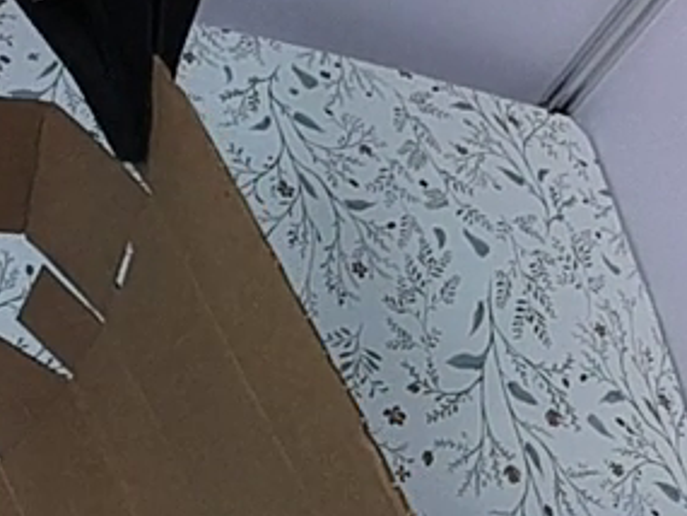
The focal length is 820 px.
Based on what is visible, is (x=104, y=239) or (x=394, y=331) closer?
(x=104, y=239)

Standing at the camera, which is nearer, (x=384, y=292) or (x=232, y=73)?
(x=384, y=292)

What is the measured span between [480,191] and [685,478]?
332 mm

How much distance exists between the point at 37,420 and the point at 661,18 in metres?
0.772

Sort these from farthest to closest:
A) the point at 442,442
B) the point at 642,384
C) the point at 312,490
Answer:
1. the point at 642,384
2. the point at 442,442
3. the point at 312,490

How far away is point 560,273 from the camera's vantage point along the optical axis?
2.517 feet

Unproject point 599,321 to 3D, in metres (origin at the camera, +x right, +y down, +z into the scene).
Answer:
(0.241, 0.059, 0.749)

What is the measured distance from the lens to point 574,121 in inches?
37.02

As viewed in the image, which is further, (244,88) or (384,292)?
(244,88)

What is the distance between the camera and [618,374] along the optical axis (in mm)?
719

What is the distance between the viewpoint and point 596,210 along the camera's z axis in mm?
849

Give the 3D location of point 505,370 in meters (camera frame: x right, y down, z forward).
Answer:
(0.133, 0.092, 0.664)

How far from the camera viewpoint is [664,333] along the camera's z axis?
0.784 meters

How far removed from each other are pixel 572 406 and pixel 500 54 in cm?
43.9

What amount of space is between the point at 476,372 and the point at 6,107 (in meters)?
0.463

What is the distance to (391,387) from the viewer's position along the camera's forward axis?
60.9 centimetres

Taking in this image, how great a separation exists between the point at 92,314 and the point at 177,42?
4.56 inches

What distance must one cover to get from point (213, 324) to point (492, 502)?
0.400m

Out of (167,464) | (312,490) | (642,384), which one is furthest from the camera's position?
(642,384)

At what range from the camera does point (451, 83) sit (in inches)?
37.38

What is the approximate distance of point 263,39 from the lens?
2.579 ft

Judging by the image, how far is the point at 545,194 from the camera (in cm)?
82.9

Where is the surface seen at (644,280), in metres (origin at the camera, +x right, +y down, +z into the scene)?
(0.314, 0.022, 0.820)
